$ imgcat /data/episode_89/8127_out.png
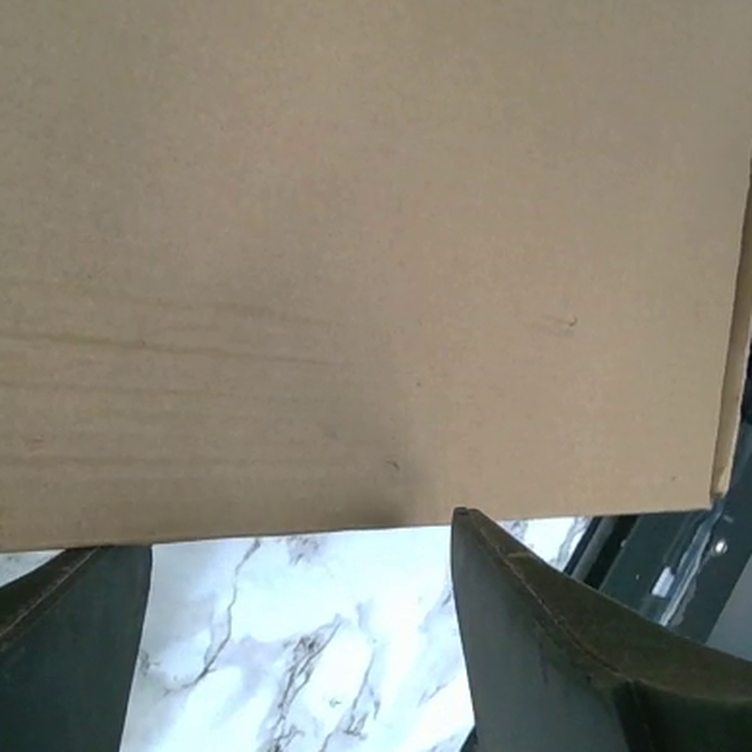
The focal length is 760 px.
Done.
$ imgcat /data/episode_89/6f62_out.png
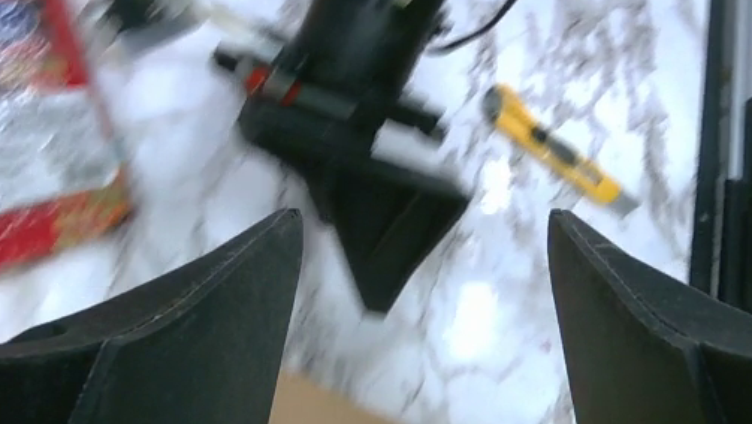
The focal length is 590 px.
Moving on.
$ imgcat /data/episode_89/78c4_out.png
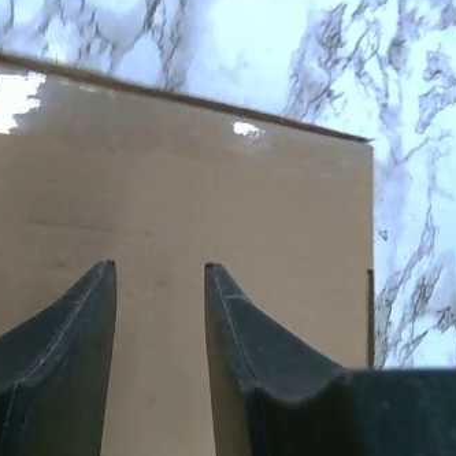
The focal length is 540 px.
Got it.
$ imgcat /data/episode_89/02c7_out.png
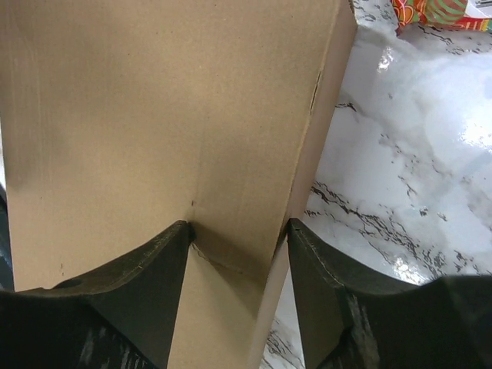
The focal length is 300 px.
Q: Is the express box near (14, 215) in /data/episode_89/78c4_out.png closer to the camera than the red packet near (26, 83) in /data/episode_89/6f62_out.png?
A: Yep.
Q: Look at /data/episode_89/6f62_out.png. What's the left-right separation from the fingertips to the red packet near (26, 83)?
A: Left 23.8 cm.
